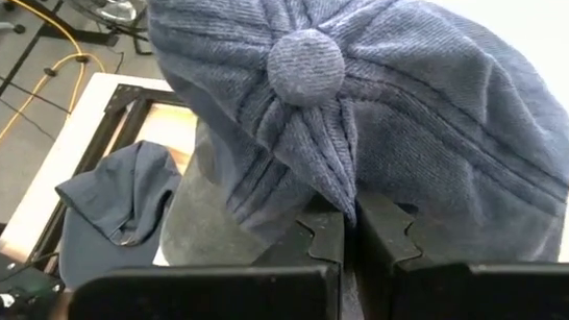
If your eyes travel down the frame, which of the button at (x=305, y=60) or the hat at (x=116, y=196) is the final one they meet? the hat
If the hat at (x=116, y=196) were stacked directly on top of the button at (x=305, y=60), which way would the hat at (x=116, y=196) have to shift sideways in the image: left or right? right
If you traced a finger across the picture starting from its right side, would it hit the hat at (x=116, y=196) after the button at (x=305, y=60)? yes
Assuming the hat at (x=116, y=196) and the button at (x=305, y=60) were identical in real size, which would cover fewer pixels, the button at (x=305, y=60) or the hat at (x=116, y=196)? the hat
